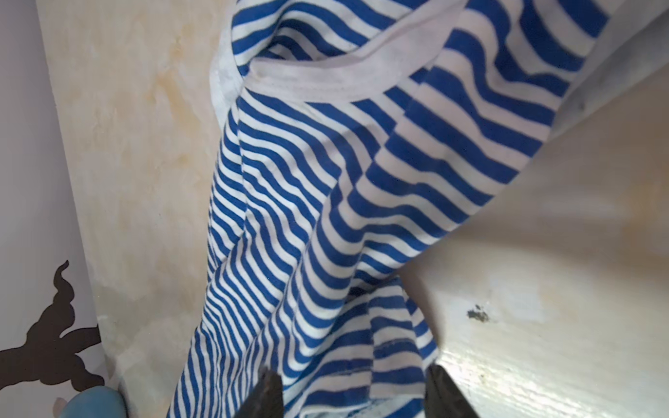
The camera sees the point at (638, 364) at a depth of 9.6 cm.
Looking through the camera, the point at (165, 385) is about 36.6 cm away.
The range from the camera to the point at (458, 392) is 8.5 cm.
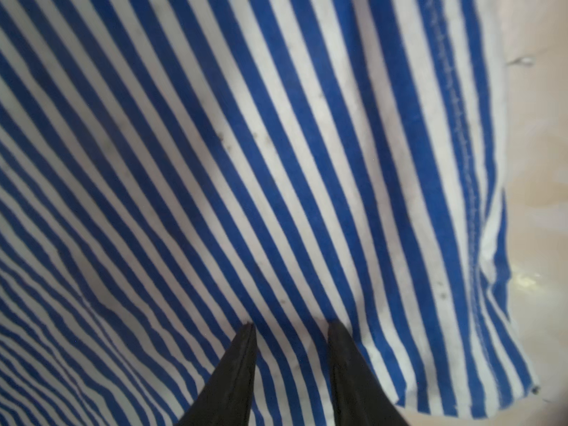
The camera sees the point at (8, 109) at a depth of 7.4 cm.
Looking through the camera, the point at (324, 161) is about 7.3 cm away.
The range from the camera to the point at (146, 159) is 7.7 cm.
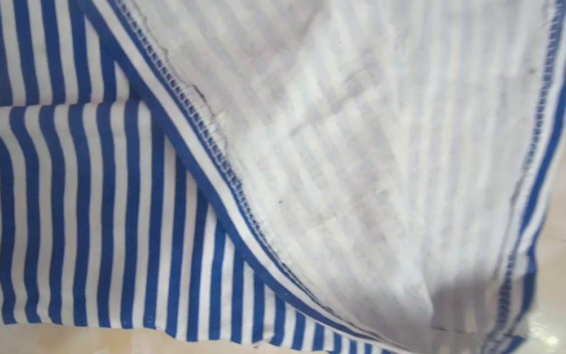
The camera sees the point at (172, 232) at a depth of 15.0 cm.
Looking through the camera, the point at (237, 315) is about 16.2 cm away.
The range from the camera to the point at (272, 66) is 14.7 cm.
